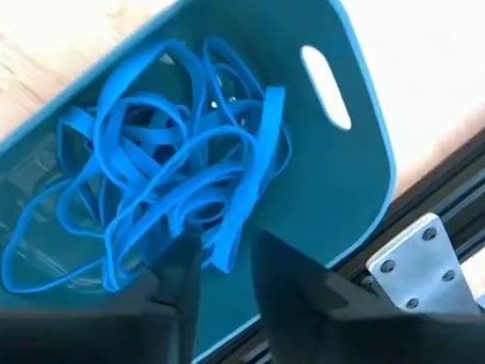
Query: Should a rope on the metal bracket at column 413, row 266 be pulled rightwards to centre it in the frame?
Result: No
Query: Would the teal basket at column 319, row 208 be cut away before the middle if you cropped the photo bit by bit from its left side?
Result: No
Query: Which way should the gripper move sideways to back away from the metal bracket at column 413, row 266, right or left, from the camera's view?
Result: Left
